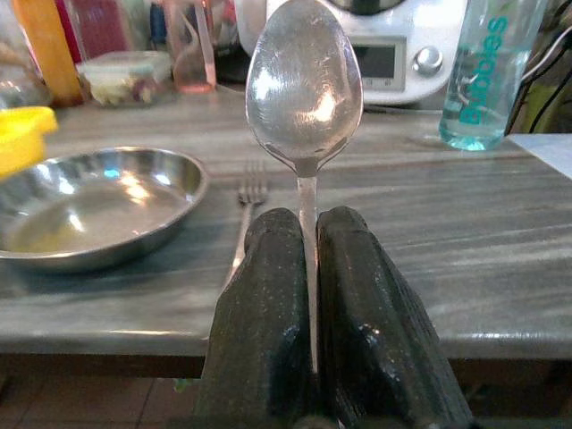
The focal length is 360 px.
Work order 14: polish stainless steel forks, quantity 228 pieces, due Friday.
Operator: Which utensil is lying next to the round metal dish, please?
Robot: A fork.
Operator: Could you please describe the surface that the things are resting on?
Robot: They are on a grey, streaked tabletop with a wood-like or stone-like pattern.
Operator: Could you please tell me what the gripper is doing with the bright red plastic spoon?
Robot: Holding it, but the spoon is silver metal.
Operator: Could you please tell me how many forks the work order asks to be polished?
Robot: 228 pieces
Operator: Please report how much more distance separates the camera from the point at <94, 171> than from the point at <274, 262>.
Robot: around 0.248 m
